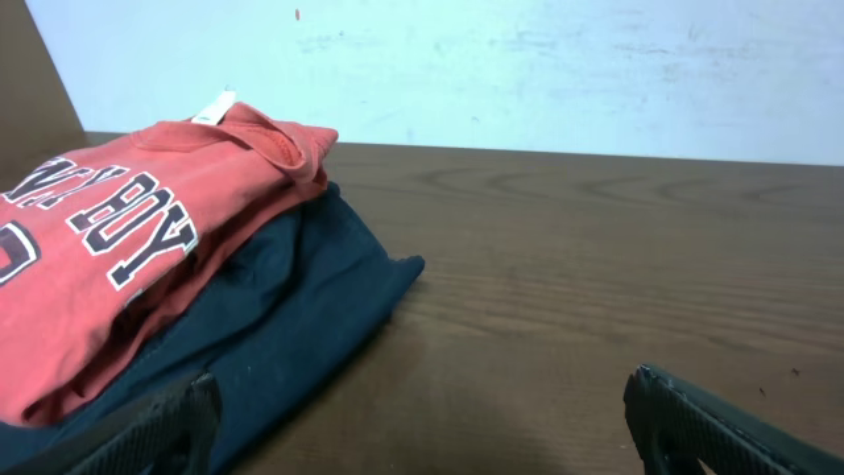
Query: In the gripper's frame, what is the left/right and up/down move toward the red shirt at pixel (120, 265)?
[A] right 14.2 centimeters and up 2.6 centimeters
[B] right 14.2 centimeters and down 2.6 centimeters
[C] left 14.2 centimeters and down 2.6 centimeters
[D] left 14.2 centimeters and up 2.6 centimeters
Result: C
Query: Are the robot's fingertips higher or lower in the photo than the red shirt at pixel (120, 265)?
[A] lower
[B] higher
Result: A
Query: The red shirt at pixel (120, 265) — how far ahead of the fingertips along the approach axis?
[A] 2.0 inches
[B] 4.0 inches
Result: B
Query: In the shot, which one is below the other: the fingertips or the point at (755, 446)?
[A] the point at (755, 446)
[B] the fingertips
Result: A
